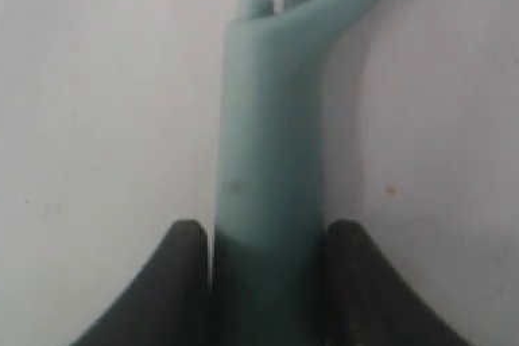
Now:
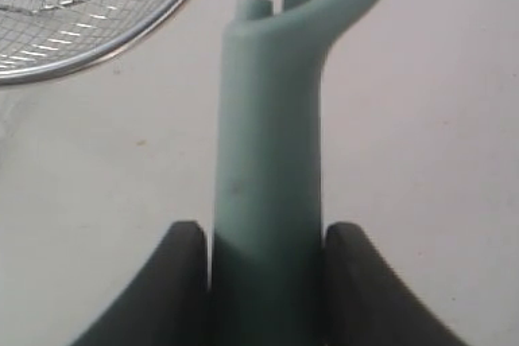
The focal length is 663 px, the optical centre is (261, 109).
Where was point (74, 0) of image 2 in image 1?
out of view
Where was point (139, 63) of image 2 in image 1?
out of view
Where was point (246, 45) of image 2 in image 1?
moved
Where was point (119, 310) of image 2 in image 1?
on the gripper
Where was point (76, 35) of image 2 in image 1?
out of view
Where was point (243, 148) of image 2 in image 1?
moved
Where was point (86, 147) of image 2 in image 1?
out of view
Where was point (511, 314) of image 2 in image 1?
out of view
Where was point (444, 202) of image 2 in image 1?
out of view
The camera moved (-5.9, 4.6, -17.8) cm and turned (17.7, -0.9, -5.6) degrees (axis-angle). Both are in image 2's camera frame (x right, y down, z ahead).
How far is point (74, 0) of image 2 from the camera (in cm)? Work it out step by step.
Match in image 1: out of view, so can't triangulate
Depth by eye: about 30.3 cm
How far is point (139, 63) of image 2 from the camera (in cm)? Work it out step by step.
Match in image 1: out of view, so can't triangulate
Depth by eye: about 30.2 cm
